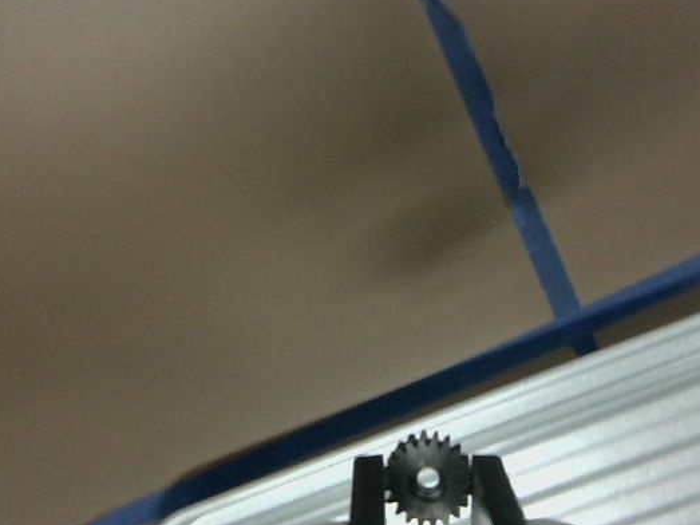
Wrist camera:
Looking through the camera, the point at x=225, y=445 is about 25.3 centimeters away.
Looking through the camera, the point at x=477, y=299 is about 23.7 centimeters away.
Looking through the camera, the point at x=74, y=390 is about 26.0 centimeters away.
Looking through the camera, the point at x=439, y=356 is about 24.0 centimeters away.
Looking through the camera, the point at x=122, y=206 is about 25.4 centimeters away.
